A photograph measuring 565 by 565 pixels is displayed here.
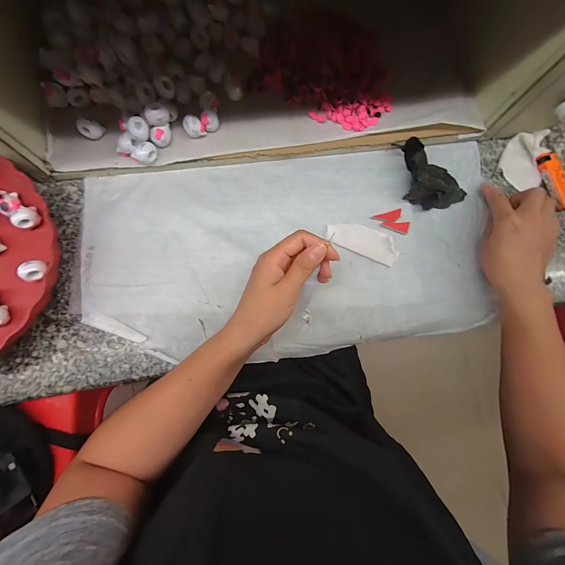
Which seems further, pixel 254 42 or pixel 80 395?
pixel 80 395

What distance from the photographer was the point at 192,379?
0.822ft

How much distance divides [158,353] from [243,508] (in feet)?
0.577

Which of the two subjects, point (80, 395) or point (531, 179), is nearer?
point (531, 179)

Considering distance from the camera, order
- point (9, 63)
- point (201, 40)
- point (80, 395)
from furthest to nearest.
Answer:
point (80, 395), point (201, 40), point (9, 63)

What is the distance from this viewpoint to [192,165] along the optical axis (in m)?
0.348

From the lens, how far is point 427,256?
359 mm

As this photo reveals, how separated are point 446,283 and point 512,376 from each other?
12.3cm

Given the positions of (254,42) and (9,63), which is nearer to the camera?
(9,63)

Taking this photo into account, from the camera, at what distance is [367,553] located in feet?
0.608

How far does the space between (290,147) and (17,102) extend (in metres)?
0.296

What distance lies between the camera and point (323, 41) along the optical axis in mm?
365

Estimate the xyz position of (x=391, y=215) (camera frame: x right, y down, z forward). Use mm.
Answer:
(137, -84, 357)

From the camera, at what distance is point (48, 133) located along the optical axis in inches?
12.88

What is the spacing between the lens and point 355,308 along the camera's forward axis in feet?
1.111

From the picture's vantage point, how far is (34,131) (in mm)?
313

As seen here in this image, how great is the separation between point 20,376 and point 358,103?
1.658 feet

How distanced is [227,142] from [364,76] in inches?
7.73

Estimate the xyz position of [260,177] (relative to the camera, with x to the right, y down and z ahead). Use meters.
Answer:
(-0.027, -0.130, 0.352)

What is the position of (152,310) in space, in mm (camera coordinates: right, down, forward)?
(-147, 32, 323)

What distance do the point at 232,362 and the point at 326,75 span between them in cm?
36.4

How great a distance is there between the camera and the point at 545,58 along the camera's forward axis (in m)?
0.286

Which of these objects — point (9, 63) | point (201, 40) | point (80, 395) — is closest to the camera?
point (9, 63)
